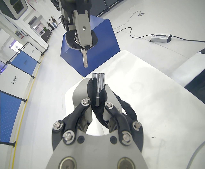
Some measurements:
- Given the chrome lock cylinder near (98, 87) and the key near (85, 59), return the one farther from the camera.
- Comparing how far the chrome lock cylinder near (98, 87) and the key near (85, 59) are from the camera, the farther is the key.
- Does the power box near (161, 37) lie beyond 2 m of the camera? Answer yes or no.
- no
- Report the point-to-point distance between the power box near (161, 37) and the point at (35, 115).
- In the real scene, the power box near (161, 37) and the point at (35, 115) are separated by 3.137 m, point to point.
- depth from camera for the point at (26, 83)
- The depth of the point at (26, 83) is 3.180 m.
